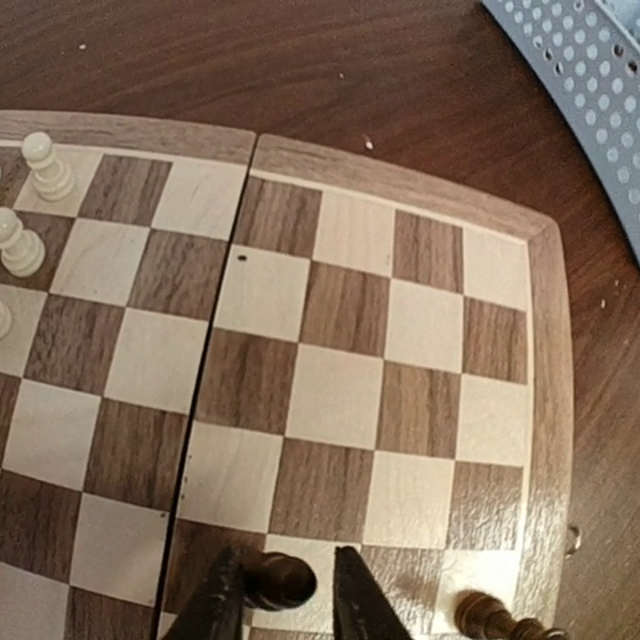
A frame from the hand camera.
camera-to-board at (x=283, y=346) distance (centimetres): 14.5
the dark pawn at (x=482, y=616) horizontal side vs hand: right
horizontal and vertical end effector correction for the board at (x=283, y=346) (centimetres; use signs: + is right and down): (-0.2, -2.3)
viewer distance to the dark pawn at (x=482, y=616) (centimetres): 11.4
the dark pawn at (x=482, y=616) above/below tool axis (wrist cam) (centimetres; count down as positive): 4.3
